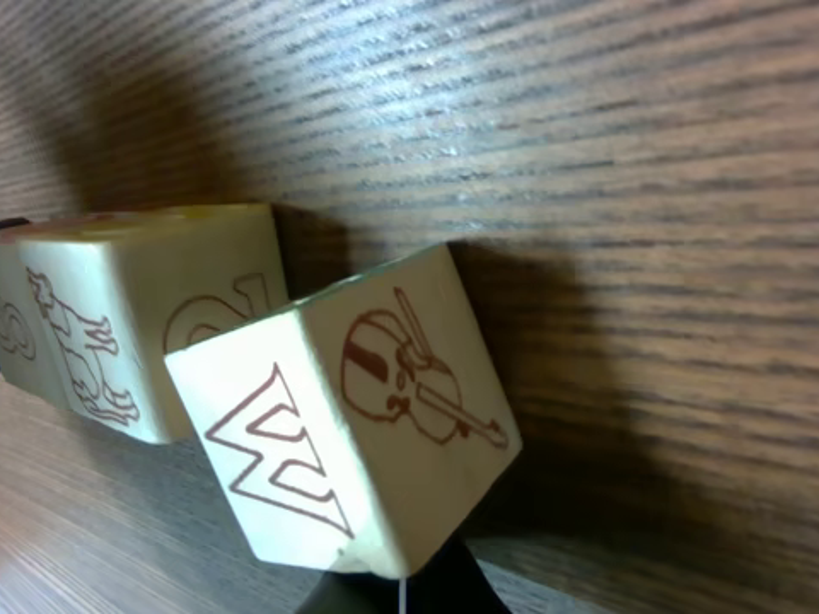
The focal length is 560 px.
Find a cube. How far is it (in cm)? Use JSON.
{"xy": [348, 410], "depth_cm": 5.7}
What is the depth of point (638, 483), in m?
0.071
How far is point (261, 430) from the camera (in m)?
0.064
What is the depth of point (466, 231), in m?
0.073
